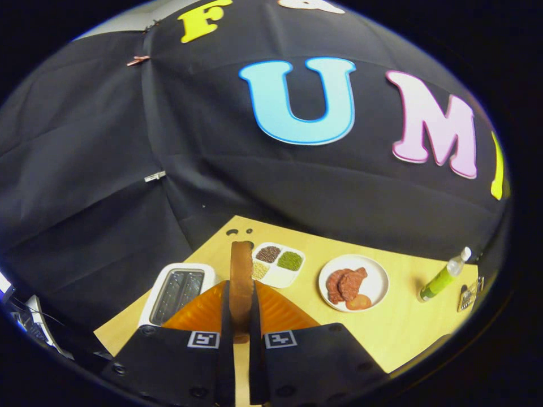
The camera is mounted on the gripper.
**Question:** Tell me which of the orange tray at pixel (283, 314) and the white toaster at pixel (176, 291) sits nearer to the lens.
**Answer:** the orange tray

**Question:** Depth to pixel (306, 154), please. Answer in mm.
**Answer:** 528 millimetres

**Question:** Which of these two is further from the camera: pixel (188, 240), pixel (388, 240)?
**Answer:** pixel (188, 240)

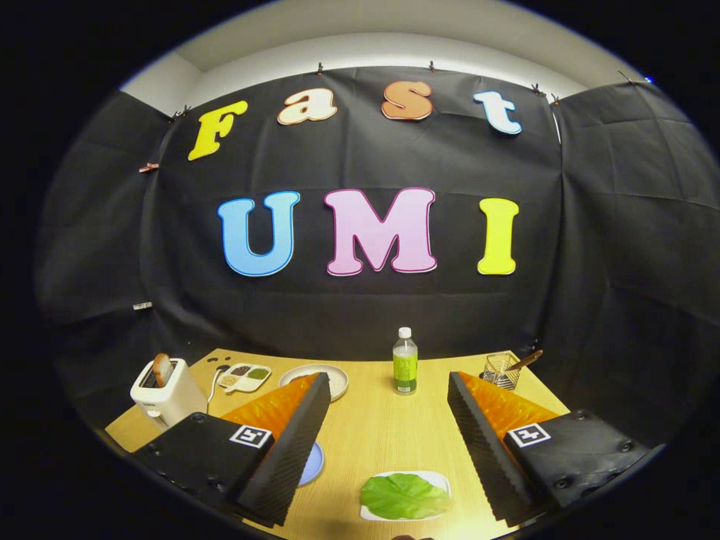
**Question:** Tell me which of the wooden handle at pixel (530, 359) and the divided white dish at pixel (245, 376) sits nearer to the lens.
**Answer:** the wooden handle

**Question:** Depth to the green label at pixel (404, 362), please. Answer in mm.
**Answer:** 538 millimetres

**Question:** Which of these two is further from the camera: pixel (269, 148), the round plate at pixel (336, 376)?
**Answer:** pixel (269, 148)

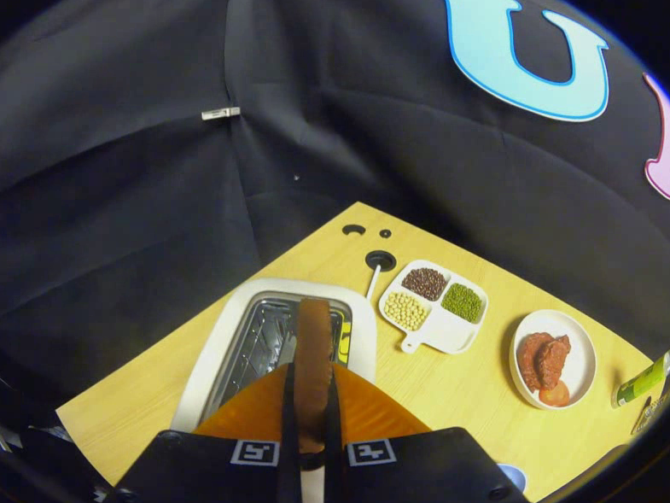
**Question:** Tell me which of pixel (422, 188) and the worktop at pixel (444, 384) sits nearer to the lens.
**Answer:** the worktop at pixel (444, 384)

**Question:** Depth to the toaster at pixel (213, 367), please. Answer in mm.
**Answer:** 161 millimetres

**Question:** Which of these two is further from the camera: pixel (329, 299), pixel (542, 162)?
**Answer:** pixel (542, 162)

